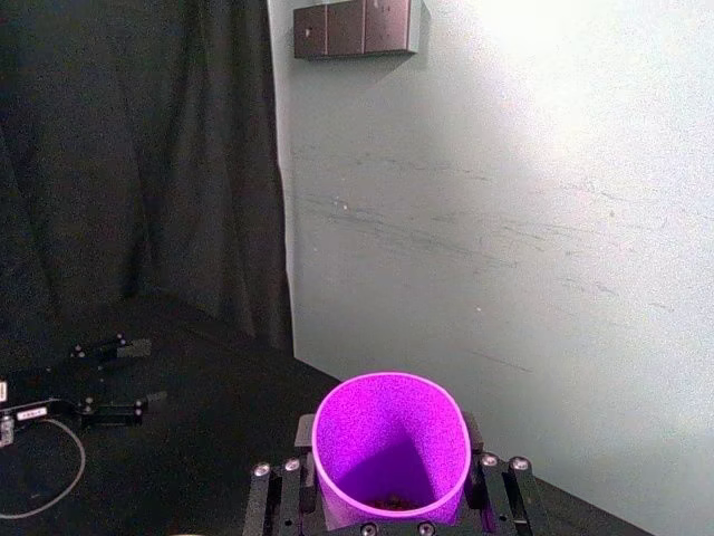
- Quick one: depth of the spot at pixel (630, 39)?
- about 56.7 cm
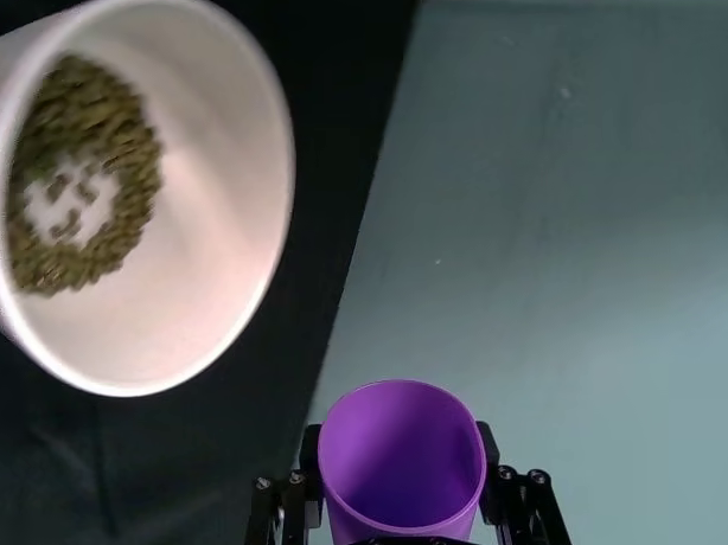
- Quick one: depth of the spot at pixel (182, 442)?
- about 33.0 cm
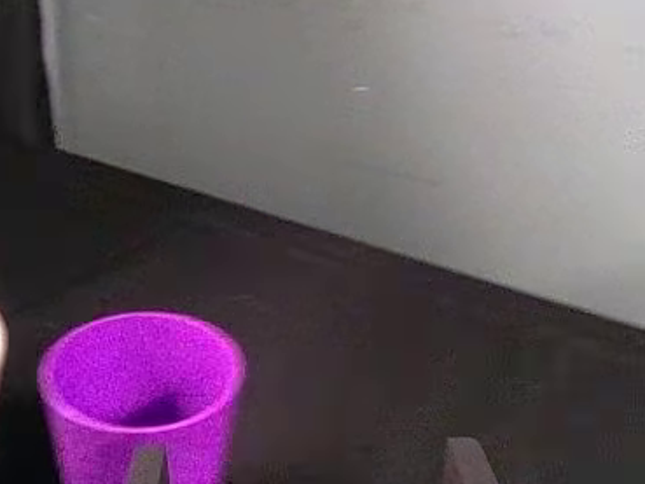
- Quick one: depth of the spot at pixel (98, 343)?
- about 24.9 cm
